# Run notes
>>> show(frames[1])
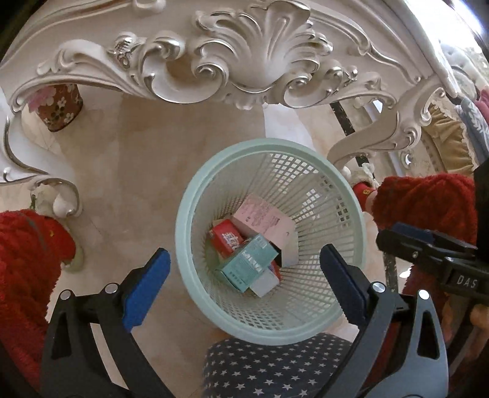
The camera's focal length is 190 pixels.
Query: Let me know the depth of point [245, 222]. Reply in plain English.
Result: Roughly 311 mm from the viewpoint.
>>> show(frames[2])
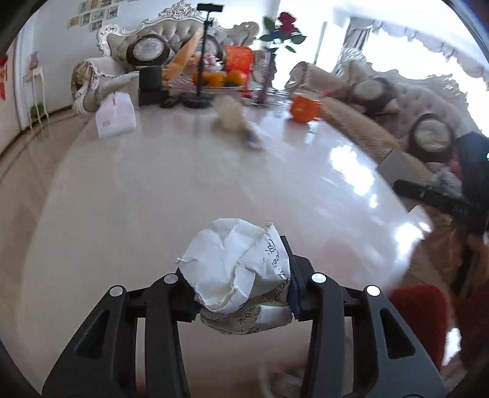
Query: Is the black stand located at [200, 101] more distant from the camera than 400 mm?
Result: Yep.
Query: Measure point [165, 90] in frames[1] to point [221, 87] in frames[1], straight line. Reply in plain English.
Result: Around 54 mm.
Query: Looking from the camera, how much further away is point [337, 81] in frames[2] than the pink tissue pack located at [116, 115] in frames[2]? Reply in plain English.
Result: Something like 982 mm.
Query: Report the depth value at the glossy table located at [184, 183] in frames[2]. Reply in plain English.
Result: Approximately 244 mm.
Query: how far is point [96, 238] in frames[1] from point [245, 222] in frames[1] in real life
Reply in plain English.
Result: Estimated: 351 mm.
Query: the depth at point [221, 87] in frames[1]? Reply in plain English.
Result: 153 mm.
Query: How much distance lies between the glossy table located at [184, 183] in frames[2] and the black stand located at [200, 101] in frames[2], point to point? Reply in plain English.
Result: About 352 mm apart.
